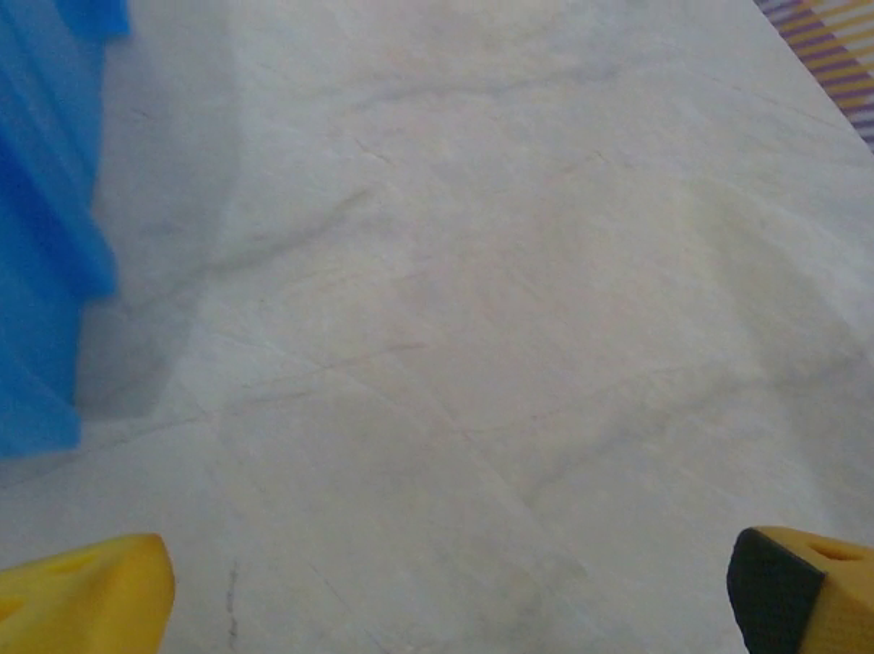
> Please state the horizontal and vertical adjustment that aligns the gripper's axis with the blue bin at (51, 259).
Move the gripper 4.5 in left and 1.0 in up.
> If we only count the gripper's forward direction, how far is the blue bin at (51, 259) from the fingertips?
Still 3.4 in.
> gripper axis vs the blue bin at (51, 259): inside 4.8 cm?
No.
